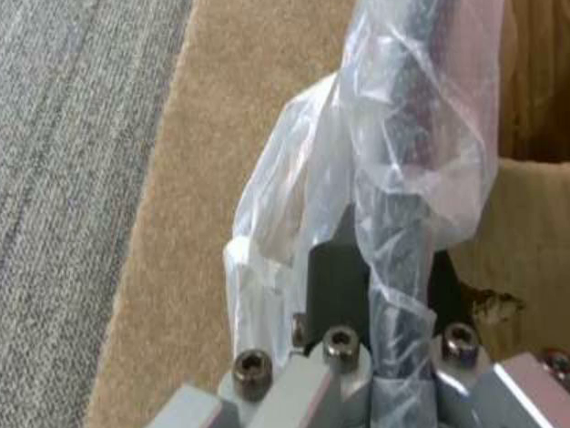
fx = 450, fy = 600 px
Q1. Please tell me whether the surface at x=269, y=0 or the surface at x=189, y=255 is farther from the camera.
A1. the surface at x=269, y=0

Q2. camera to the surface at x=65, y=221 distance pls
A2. 42.4cm

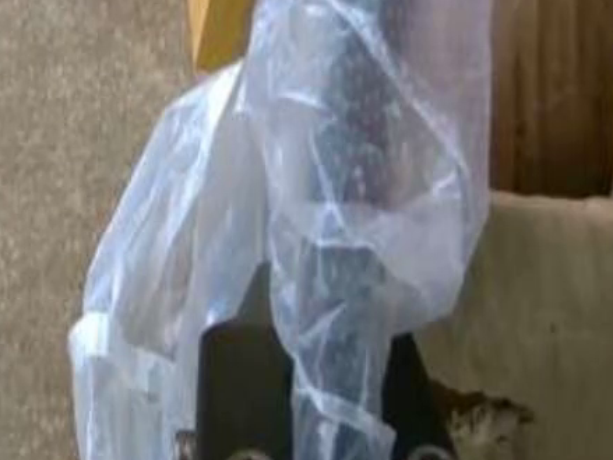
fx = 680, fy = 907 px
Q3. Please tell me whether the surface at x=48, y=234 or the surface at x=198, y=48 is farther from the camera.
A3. the surface at x=198, y=48

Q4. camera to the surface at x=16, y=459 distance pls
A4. 32.9cm

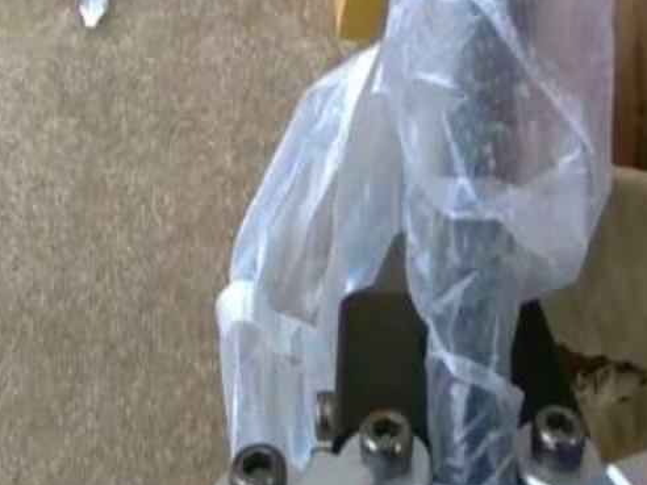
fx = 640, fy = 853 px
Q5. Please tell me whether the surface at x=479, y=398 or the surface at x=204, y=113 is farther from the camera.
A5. the surface at x=204, y=113

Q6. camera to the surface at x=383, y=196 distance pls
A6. 14.0cm

